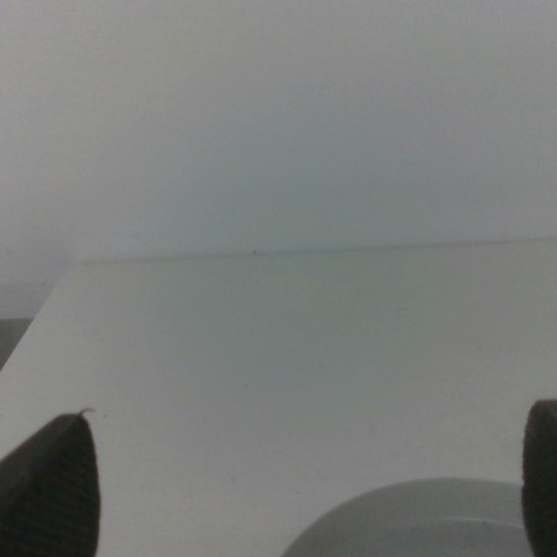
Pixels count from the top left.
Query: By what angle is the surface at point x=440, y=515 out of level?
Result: 7 deg
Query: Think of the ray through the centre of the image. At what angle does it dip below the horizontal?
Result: 26 deg
